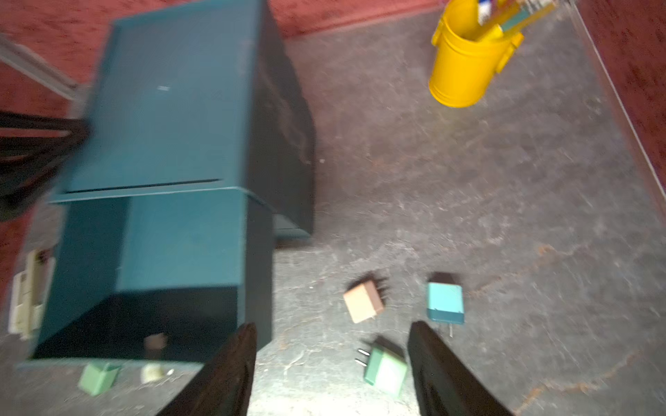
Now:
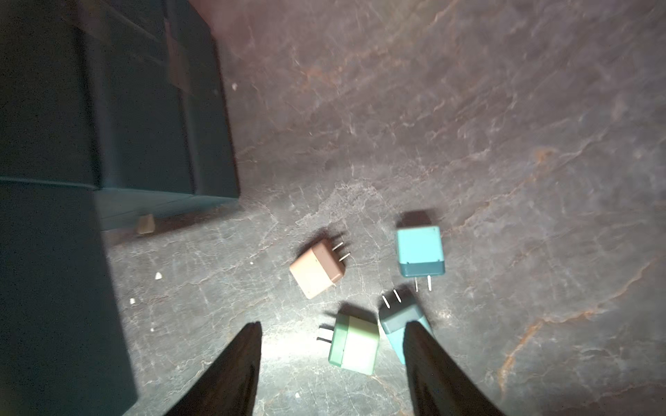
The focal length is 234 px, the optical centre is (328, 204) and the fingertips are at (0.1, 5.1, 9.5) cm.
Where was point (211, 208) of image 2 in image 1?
[289, 240]
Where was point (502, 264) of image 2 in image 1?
[510, 329]
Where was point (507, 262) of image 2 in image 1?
[515, 328]
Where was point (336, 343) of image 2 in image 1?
[372, 366]
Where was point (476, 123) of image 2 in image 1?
[492, 217]
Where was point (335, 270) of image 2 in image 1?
[379, 304]
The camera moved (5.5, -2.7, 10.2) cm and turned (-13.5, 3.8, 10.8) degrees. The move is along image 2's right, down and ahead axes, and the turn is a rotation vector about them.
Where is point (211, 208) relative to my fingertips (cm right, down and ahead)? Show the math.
Match in image 1: (289, 240)
Lens distortion: small
Without the rotation = (289, 240) rotated by (13.5, -3.8, -10.8) degrees = (276, 193)
Shift in x = 276 - 211 = 65 px
Pixels from centre = 276 - 328 = -52 px
Depth = (focal length * move right - pixels from centre * move ahead) / shift = (234 * 5.5 - (-52) * 10.2) / 65 = (1287 - (-530.4)) / 65 = 1817.4 / 65 = 28.0 cm
Right of the camera = (x - centre x) * depth / focal length = (211 - 328) * 28.0 / 234 = -14.0 cm
Down from the camera = (y - centre y) * depth / focal length = (208 - 204) * 28.0 / 234 = 0.5 cm
Offset = (right, down, depth) - fingertips = (-14.0, 0.5, 28.0) - (0.1, 5.1, 9.5) = (-14.1, -4.6, 18.5) cm
Between the fingers? no
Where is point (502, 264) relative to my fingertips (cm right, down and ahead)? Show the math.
Match in image 1: (510, 329)
Lens distortion: small, but non-square pixels can throw off triangulation
Depth by eye ~ 23.8 cm
Right of the camera ~ 17.7 cm
Down from the camera ~ 5.8 cm
Offset = (right, down, depth) - fingertips = (17.7, 5.8, 23.8) - (0.1, 5.1, 9.5) = (17.6, 0.7, 14.3) cm
Between the fingers? no
